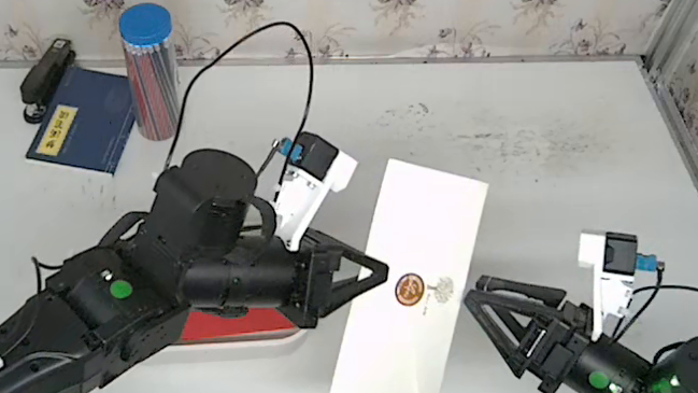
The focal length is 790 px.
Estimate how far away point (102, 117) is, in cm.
115.6
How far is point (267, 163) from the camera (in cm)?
63.0
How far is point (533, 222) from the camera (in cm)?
110.7
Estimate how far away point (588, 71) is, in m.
1.258
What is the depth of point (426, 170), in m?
0.693
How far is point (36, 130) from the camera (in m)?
1.134
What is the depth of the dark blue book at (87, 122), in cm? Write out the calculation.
Opposite edges: (47, 107), (127, 136)
Actual size ≈ 13.0 cm
Size in the image = √((127 − 47)² + (136 − 107)²) = 85 px
Depth = focal length × actual size / size in the image = 790 × 13.0 / 85 = 120.8 cm
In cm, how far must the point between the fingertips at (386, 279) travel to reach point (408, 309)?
4.1
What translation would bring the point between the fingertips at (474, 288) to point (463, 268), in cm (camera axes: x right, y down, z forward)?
-1.8, -2.3, -2.9
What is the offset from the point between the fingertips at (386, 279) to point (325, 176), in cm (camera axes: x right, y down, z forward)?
-5.7, -9.2, -4.7
